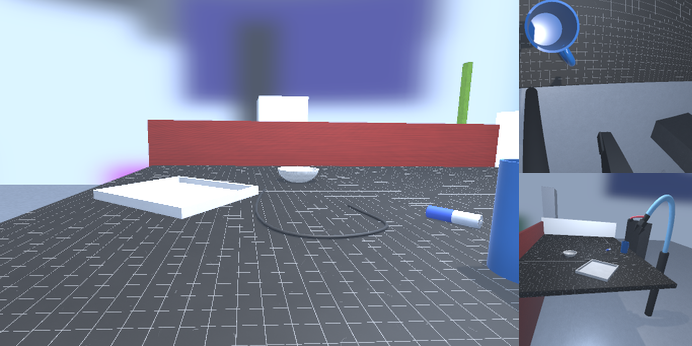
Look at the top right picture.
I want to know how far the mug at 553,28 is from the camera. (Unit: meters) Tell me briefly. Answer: In this image, the depth of the mug at 553,28 is roughly 0.253 m.
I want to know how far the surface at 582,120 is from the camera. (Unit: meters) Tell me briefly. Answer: In this image, the depth of the surface at 582,120 is roughly 1.290 m.
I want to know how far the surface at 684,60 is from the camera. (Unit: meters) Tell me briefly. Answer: In this image, the depth of the surface at 684,60 is roughly 0.452 m.
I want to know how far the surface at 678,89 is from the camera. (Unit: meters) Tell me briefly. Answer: In this image, the depth of the surface at 678,89 is roughly 1.769 m.
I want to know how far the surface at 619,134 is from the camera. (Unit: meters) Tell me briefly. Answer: In this image, the depth of the surface at 619,134 is roughly 1.555 m.
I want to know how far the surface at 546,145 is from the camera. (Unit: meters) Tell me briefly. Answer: In this image, the depth of the surface at 546,145 is roughly 1.217 m.
